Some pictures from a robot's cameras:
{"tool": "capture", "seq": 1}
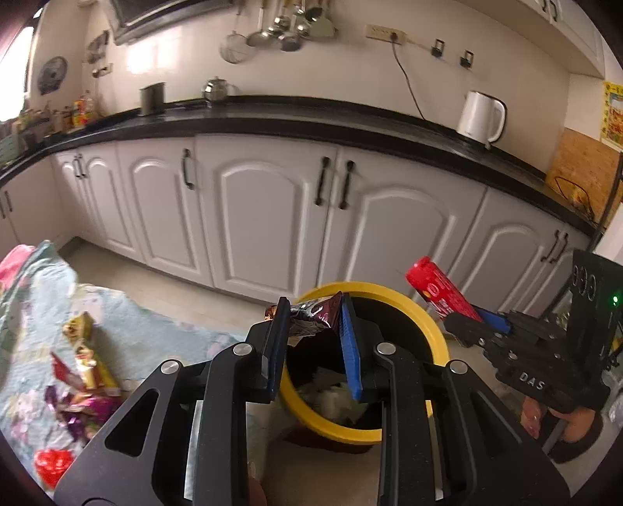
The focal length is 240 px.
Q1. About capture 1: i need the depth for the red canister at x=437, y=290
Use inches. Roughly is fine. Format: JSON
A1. {"answer_in": 7}

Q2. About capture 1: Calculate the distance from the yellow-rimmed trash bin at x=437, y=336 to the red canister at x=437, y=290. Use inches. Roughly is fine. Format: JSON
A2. {"answer_in": 8}

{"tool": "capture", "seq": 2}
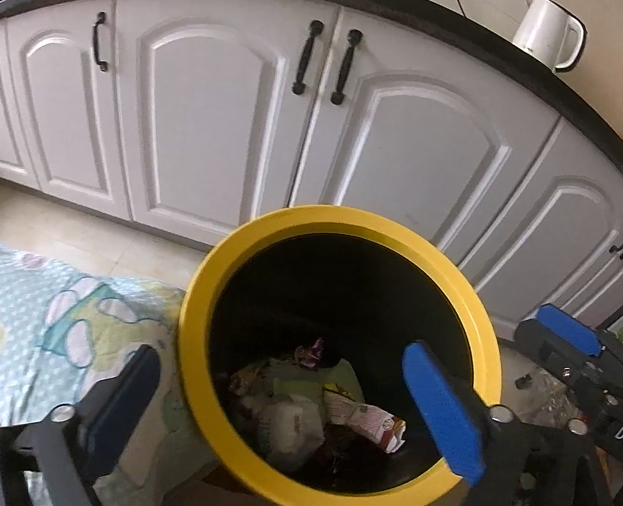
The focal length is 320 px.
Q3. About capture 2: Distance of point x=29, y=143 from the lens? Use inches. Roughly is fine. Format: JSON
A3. {"answer_in": 23}

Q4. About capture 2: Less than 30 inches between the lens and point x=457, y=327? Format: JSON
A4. {"answer": true}

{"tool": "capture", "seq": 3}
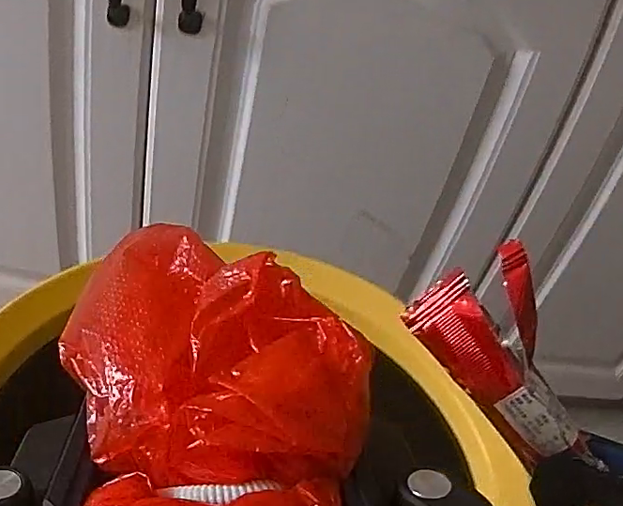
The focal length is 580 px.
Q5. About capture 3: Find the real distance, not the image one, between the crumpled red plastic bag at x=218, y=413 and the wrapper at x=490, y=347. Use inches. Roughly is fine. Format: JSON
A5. {"answer_in": 4}

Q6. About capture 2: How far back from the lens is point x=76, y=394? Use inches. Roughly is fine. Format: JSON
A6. {"answer_in": 4}

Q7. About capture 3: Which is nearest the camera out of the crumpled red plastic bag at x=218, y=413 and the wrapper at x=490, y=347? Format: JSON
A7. {"answer": "crumpled red plastic bag"}

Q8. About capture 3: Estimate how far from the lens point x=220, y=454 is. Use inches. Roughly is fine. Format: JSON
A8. {"answer_in": 3}

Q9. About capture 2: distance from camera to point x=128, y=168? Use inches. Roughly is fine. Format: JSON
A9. {"answer_in": 24}

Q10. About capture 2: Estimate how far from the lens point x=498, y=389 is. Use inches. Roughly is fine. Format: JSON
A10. {"answer_in": 9}

